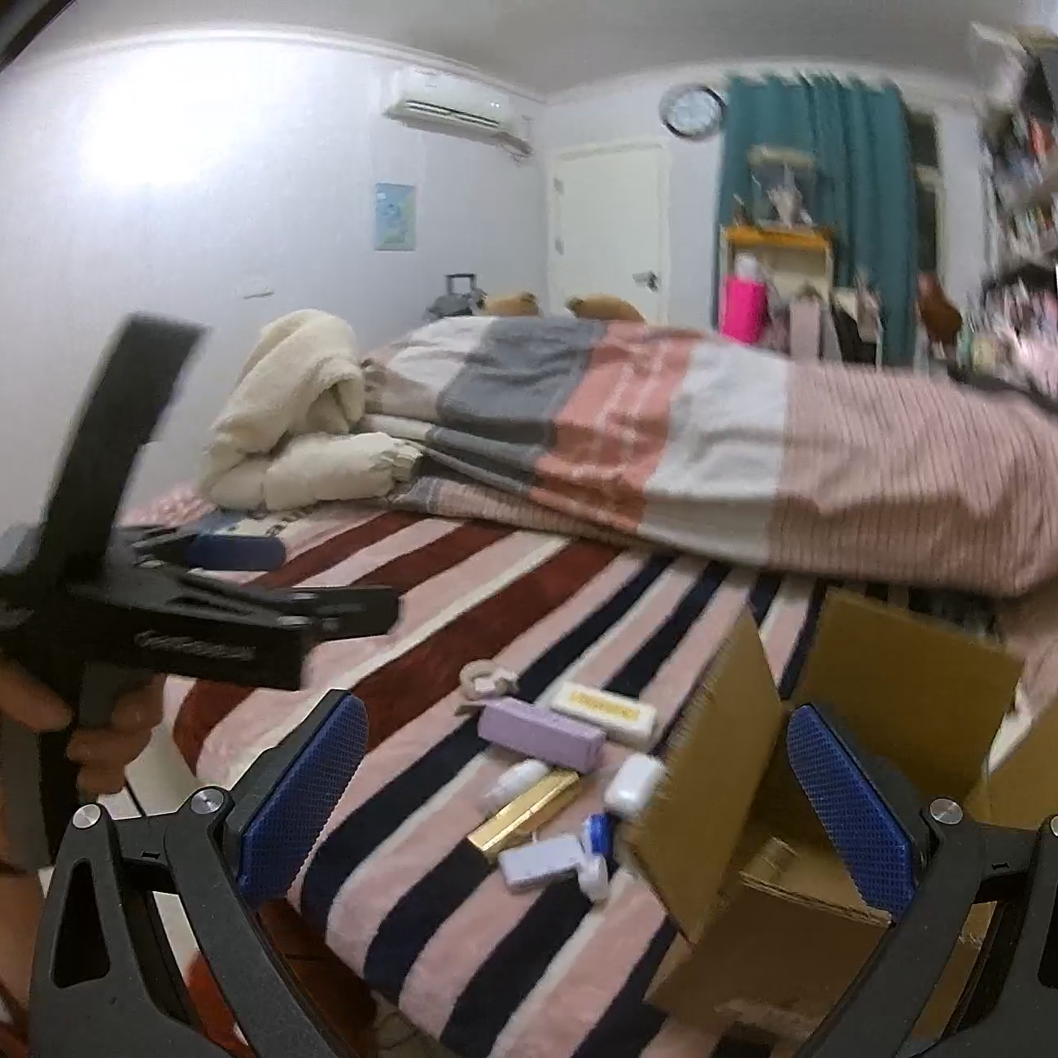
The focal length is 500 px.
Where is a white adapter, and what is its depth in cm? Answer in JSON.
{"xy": [539, 860], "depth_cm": 27.0}
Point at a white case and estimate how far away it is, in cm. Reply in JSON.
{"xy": [633, 784], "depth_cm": 32.0}
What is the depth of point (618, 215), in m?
2.77
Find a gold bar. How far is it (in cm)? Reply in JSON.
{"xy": [526, 809], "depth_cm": 30.1}
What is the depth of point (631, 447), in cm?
64.4
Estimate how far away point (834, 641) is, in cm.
24.0
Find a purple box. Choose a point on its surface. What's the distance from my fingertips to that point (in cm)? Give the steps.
Where the fingertips would meet: pixel (574, 693), depth ≈ 12.9 cm
Purple box: pixel (542, 734), depth ≈ 34.2 cm
Forward = object depth - fingertip depth = 34.2 - 12.9 = 21.3 cm
Right of the fingertips ≈ -2.1 cm
Down from the fingertips ≈ 9.1 cm
Distance = √(forward² + right² + down²) = √(21.3² + (-2.1)² + 9.1²) = 23.3 cm
